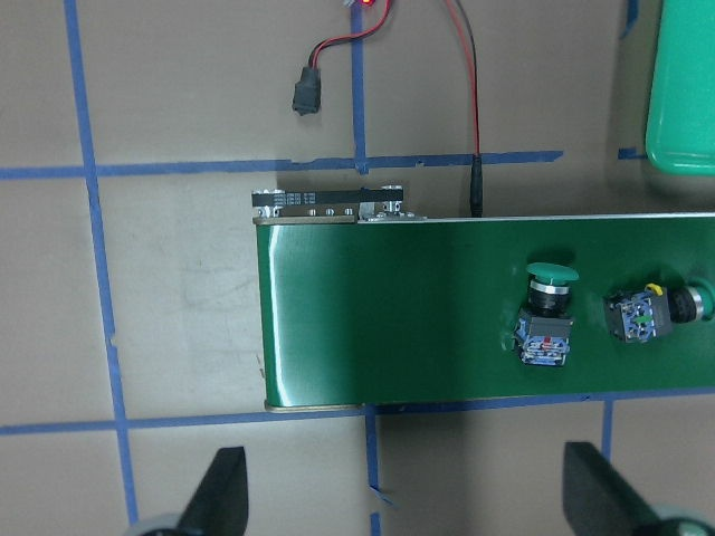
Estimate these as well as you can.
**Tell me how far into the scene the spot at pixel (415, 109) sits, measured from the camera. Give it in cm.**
Approximately 46.0 centimetres.

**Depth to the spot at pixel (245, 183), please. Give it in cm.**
46.4 centimetres from the camera.

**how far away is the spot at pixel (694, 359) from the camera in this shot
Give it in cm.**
The depth is 43.8 centimetres.

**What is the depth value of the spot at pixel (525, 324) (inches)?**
Around 16.1 inches.

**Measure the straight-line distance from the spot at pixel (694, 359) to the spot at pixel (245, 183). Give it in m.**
Best guess: 0.416 metres.

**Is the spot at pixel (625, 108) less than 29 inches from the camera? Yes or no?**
Yes

